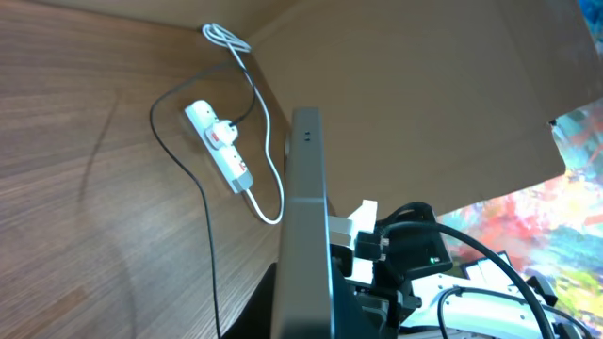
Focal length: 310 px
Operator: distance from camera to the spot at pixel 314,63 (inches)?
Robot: around 36.5 in
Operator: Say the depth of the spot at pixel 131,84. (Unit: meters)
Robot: around 0.515 m
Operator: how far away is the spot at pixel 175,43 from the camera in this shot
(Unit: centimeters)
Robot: around 66.0 cm
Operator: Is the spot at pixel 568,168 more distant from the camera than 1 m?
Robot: yep
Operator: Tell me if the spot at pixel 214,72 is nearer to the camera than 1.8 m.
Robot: yep
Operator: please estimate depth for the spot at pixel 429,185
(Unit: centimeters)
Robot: around 93.6 cm
